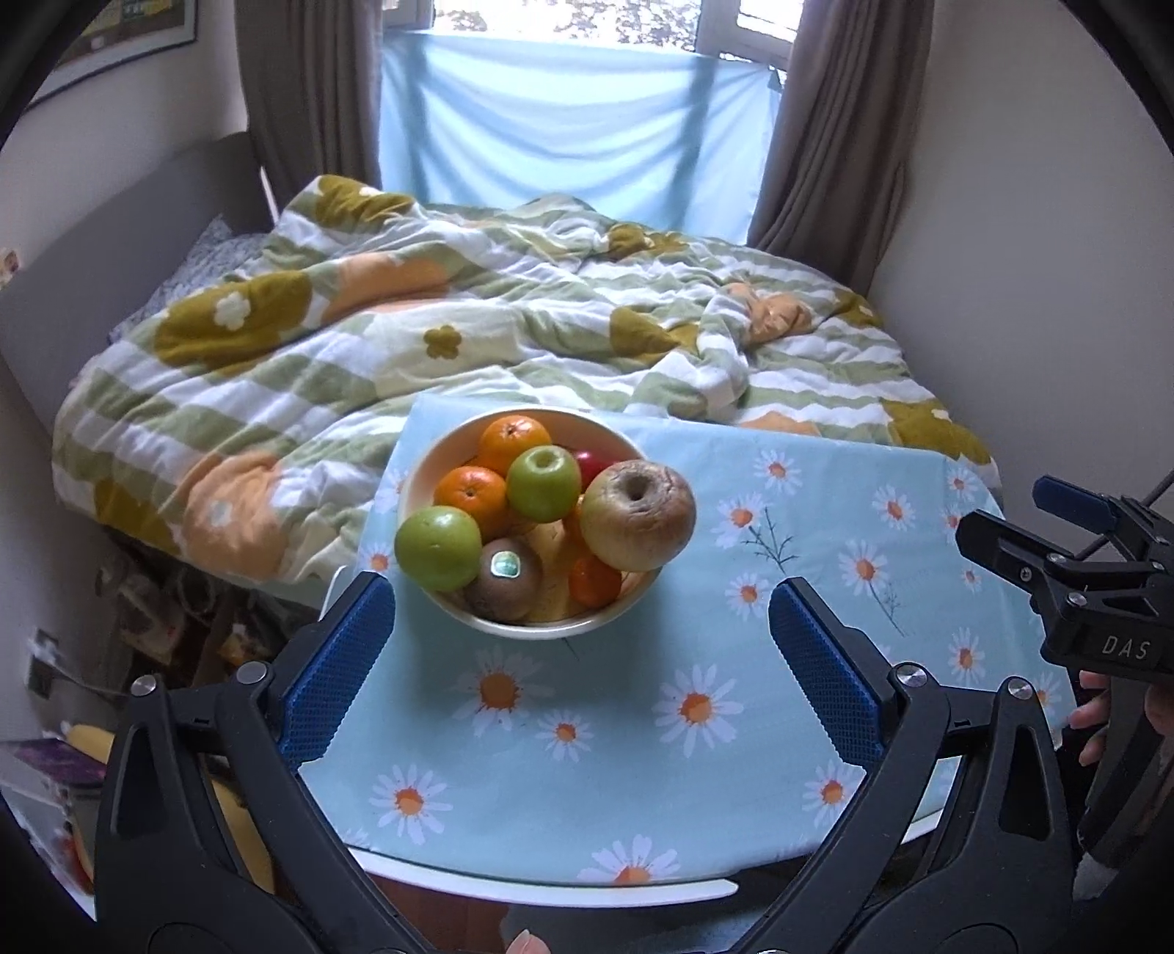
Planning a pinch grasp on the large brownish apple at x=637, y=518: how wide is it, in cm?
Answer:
7.0 cm.
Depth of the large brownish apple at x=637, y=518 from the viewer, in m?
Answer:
0.255 m.
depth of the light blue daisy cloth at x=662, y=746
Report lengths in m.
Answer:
0.244 m.
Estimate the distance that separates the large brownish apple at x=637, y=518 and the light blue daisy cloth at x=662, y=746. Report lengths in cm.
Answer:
15.5 cm.
